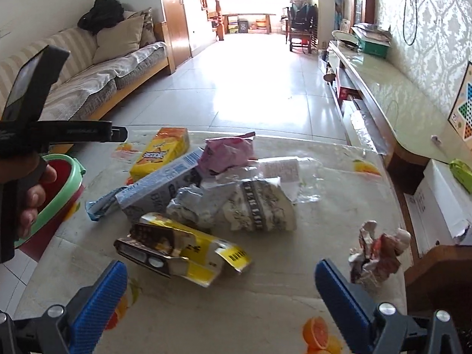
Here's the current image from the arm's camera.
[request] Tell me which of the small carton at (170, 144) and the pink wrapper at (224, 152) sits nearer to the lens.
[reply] the pink wrapper
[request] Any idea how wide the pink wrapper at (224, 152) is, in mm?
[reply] roughly 44 mm
